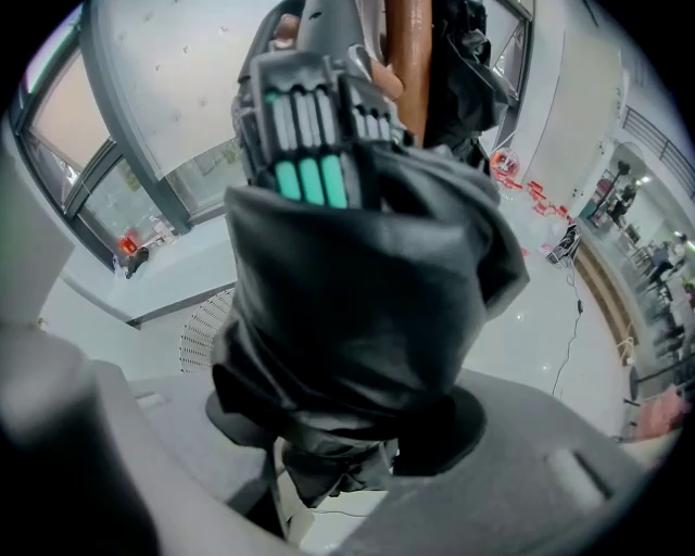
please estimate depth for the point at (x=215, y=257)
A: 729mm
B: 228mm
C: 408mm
A
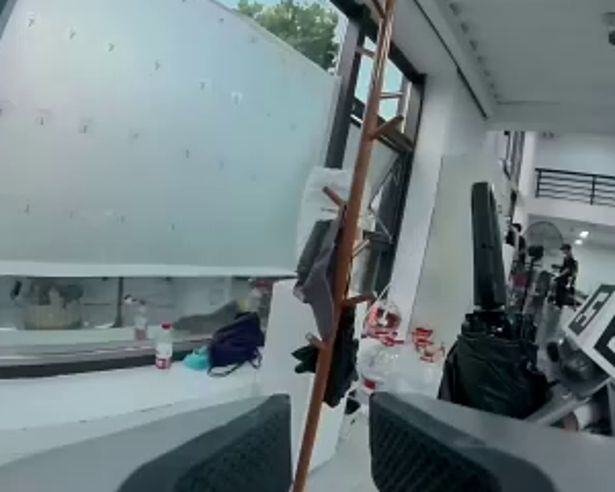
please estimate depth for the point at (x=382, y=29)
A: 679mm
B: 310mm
A
